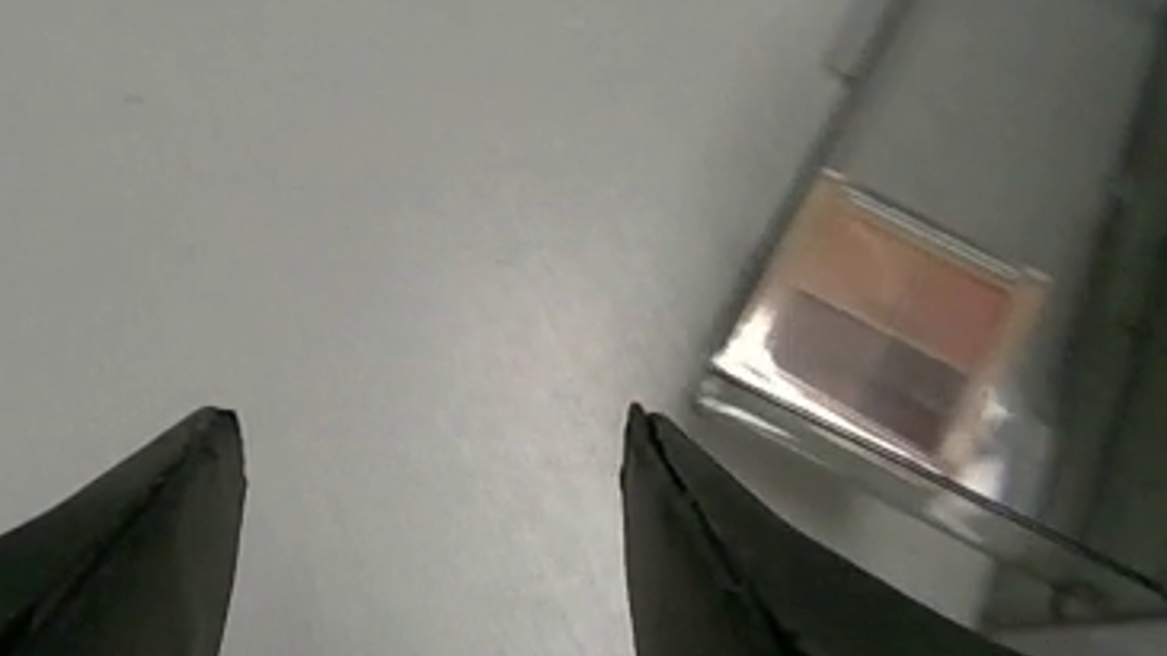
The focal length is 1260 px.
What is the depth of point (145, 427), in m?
0.39
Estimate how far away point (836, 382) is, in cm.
33.5
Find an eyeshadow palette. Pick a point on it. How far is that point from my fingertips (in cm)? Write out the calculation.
Where the fingertips would meet: at (430, 443), depth ≈ 14.9 cm
Eyeshadow palette: at (877, 324), depth ≈ 34.0 cm
Ahead = object depth - fingertip depth = 34.0 - 14.9 = 19.1 cm
Right of the fingertips ≈ 11.3 cm
Down from the fingertips ≈ -1.1 cm
Distance = sqrt(ahead^2 + right^2 + down^2) = sqrt(19.1^2 + 11.3^2 + (-1.1)^2) = 22.2 cm
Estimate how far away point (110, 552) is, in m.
0.10
